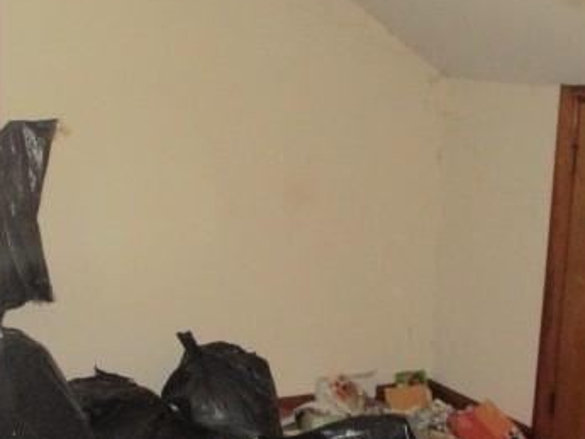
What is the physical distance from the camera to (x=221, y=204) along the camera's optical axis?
12.2ft

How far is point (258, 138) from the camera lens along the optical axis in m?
3.76

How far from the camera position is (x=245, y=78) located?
3694 mm

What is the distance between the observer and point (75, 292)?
350cm

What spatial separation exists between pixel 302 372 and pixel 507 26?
169cm

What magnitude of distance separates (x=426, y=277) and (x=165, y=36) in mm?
1647

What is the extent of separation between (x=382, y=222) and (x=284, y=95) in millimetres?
750

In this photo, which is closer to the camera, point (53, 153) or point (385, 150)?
point (53, 153)

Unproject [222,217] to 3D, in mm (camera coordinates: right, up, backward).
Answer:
(-292, 7, -3738)

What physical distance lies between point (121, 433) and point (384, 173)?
1.71m

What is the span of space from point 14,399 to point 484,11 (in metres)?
2.13

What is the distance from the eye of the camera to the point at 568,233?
349cm

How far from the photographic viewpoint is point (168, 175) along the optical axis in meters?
3.61

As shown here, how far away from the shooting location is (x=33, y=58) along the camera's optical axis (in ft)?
10.8

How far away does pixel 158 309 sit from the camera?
12.0ft

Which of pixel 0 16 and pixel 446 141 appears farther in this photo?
pixel 446 141

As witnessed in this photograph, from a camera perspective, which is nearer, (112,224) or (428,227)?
(112,224)

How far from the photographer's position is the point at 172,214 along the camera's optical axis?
3.64m

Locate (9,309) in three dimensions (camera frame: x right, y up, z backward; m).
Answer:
(-1.08, -0.34, -3.33)

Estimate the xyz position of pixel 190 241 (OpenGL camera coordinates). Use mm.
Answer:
(-422, -91, -3691)

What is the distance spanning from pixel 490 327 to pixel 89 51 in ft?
6.66
